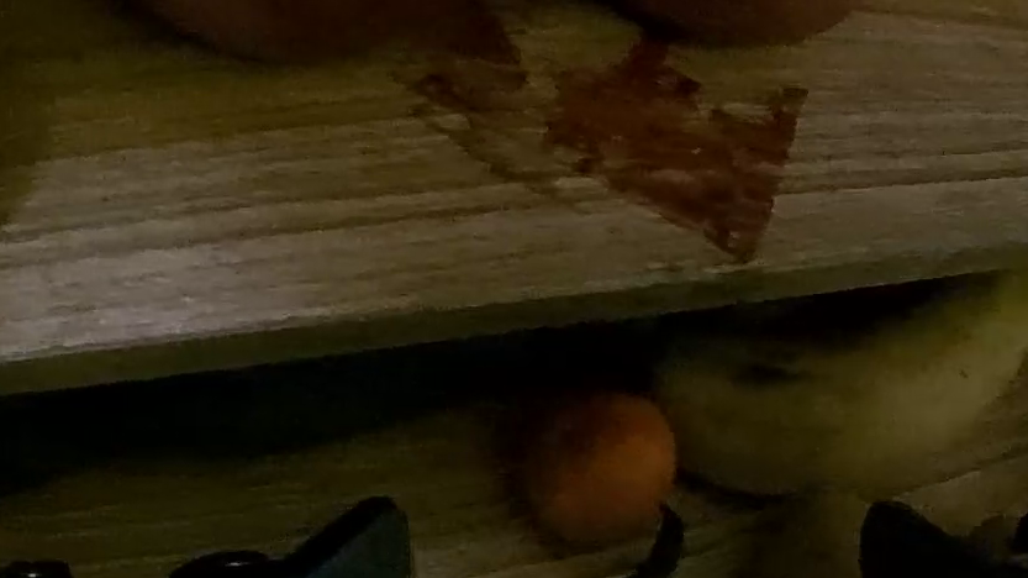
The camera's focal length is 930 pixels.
Query: If the reddish stain should be pushed away from the single banana, do the fingers go on its left or right side in the camera image?
A) right
B) left
Result: A)
Query: If the single banana were nudged slightly to the left from the camera's view, would the single banana and the reddish stain end up further apart or closer together?
A) closer together
B) further apart
Result: A)
Query: If the small orange seen at 600,461 were packed so it is in the same image column as the kiwi, would that mean pushing it left?
A) yes
B) no
Result: B)
Query: Suppose the kiwi gets flicked horizontally so it leaves the picture as soon as possible. Does it go left or right?
A) right
B) left
Result: A)
